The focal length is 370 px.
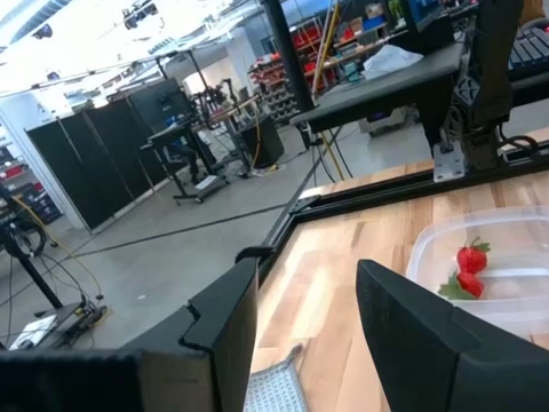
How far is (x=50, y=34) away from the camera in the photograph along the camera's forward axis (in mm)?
5322

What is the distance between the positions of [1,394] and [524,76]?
3.757ft

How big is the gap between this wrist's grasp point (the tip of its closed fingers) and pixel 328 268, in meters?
0.599

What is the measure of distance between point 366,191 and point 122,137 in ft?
18.193

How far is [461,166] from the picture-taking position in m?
0.751

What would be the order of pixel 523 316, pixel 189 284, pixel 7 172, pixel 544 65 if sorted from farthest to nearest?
pixel 7 172 → pixel 189 284 → pixel 544 65 → pixel 523 316

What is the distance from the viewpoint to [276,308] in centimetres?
64.8

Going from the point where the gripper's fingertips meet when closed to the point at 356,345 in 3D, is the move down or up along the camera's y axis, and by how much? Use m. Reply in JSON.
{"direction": "down", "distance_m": 0.165}

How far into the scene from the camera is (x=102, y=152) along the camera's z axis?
18.068 feet

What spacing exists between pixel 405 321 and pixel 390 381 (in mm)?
20

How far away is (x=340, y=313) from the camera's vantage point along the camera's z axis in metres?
0.563

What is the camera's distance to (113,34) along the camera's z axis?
226.04 inches

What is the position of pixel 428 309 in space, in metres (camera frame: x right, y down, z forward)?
(0.030, 0.020, 0.072)

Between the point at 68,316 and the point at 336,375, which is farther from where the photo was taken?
the point at 68,316

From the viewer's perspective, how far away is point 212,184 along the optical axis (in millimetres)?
5215

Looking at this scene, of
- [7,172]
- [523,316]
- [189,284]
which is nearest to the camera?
[523,316]

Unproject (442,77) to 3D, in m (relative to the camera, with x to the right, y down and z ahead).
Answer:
(0.444, -0.341, 0.980)

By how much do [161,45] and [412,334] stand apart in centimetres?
668.9

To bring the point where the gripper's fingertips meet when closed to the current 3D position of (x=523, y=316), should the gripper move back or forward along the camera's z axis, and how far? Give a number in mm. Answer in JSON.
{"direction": "forward", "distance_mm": 248}

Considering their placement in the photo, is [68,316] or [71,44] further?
[71,44]

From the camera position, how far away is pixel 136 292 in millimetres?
3145

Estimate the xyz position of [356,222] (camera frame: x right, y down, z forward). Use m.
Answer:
(0.181, 0.037, 0.820)

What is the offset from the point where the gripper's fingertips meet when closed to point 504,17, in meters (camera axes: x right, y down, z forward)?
(0.276, -0.254, 0.349)

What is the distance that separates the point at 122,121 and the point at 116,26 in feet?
4.839

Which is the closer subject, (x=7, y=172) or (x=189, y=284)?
(x=189, y=284)

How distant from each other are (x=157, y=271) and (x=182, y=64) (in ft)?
13.228

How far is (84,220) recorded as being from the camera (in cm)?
528.4
